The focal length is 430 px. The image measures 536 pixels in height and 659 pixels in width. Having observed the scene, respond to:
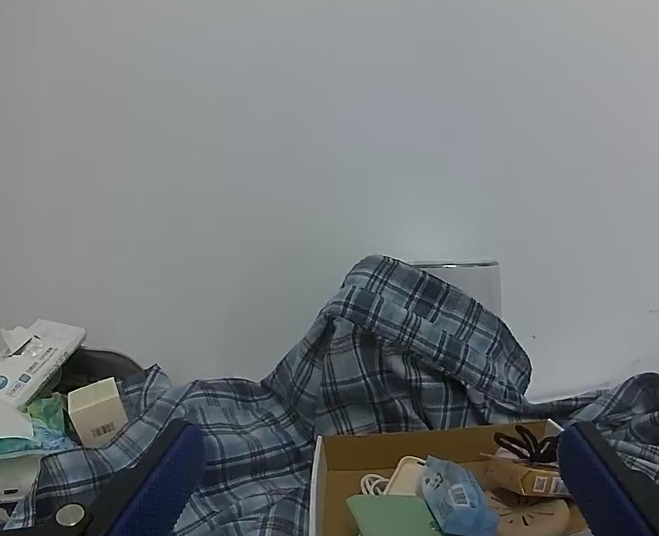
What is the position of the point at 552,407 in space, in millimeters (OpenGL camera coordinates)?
(239, -149, -400)

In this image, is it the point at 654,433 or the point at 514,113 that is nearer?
the point at 654,433

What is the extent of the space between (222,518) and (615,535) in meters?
0.31

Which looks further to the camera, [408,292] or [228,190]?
[228,190]

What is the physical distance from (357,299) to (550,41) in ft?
1.68

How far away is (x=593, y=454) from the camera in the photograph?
0.260 feet

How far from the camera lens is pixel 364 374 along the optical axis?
1.312 feet

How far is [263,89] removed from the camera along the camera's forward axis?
54.1 centimetres

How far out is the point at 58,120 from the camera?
535 millimetres

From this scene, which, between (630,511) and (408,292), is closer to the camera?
(630,511)

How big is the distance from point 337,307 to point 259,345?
205mm

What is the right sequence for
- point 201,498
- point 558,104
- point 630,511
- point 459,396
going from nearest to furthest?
point 630,511 < point 201,498 < point 459,396 < point 558,104

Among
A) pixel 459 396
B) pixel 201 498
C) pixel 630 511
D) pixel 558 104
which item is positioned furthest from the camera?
pixel 558 104

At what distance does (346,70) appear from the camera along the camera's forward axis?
0.54 m

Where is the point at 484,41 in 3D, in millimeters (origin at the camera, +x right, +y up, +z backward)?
(215, 337, -537)

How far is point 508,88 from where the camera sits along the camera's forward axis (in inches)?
21.37

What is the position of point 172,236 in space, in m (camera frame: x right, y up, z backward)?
(-0.212, 0.044, -0.550)

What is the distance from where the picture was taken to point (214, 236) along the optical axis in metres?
0.55

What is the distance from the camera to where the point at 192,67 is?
1.759 feet

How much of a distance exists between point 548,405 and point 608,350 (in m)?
0.27

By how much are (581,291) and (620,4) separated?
536 mm

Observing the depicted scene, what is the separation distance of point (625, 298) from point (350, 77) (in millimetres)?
539

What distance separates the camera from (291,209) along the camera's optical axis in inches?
21.74
